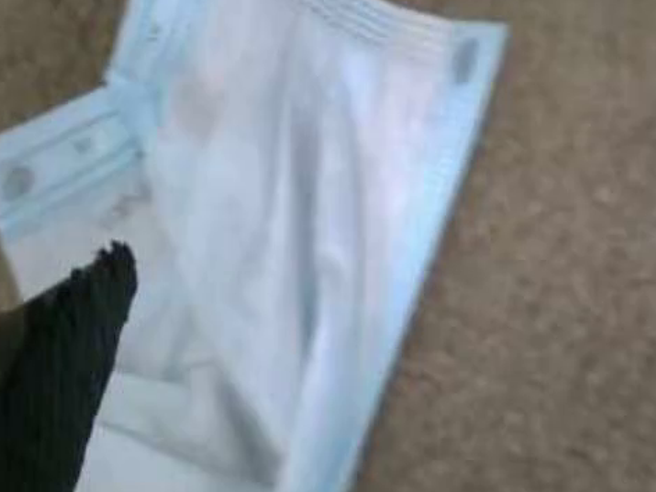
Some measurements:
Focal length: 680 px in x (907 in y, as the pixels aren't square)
[INFO] lens-to-surface at column 644, row 328 distance (cm): 13.4
[INFO] the surface at column 36, row 52 depth (cm): 18.7
[INFO] lens-to-surface at column 118, row 473 distance (cm): 16.0
[INFO] d(the surface at column 118, row 473, the surface at column 644, row 328) (cm): 11.9
[INFO] Distance (the surface at column 356, row 223, the surface at column 409, row 338) (cm): 2.2
[INFO] depth reading for the surface at column 409, row 338 (cm): 14.8
